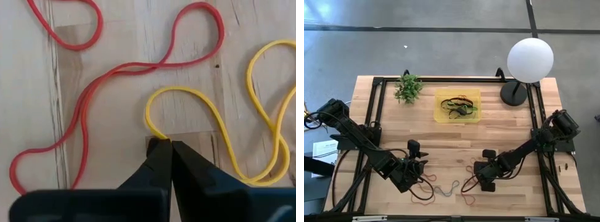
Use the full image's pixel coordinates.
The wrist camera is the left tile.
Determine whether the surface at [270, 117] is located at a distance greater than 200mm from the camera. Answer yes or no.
No
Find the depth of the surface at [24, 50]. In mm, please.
119
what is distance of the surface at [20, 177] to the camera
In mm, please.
120
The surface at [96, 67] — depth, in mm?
119
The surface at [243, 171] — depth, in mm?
114
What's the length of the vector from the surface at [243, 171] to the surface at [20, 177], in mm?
132
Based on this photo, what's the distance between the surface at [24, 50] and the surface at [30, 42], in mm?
6
